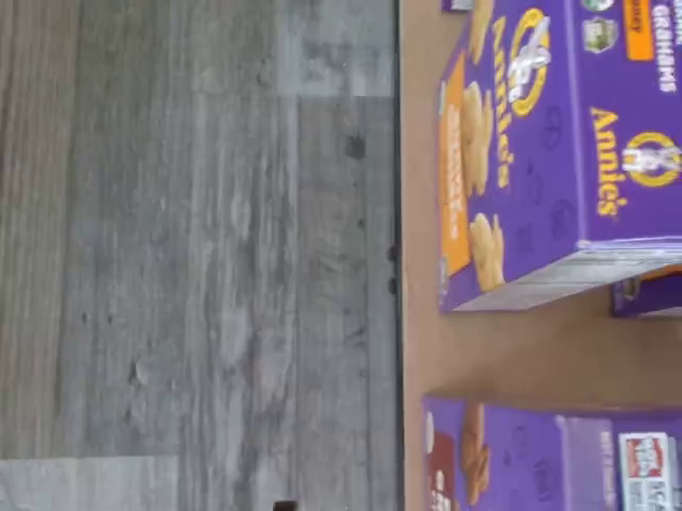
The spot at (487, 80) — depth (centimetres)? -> 26.3 centimetres
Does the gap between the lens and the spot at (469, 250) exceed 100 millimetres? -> Yes
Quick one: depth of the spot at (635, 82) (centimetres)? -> 18.3 centimetres
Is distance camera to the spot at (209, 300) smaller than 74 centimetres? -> Yes
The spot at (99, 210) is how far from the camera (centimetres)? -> 43.8 centimetres
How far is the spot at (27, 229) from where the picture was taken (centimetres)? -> 43.3 centimetres
